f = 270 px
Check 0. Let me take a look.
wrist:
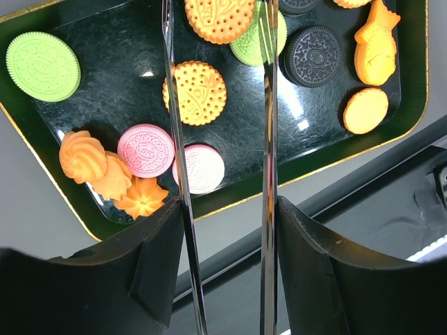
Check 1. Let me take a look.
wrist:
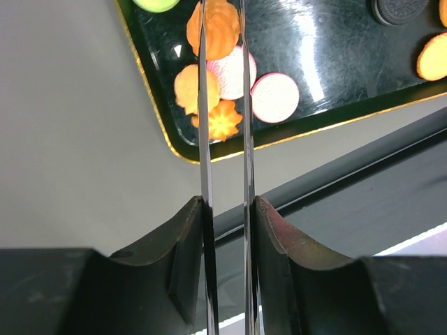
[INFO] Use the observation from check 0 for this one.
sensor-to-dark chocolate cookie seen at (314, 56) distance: 213 mm
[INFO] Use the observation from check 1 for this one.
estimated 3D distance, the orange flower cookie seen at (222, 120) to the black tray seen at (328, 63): 110 mm
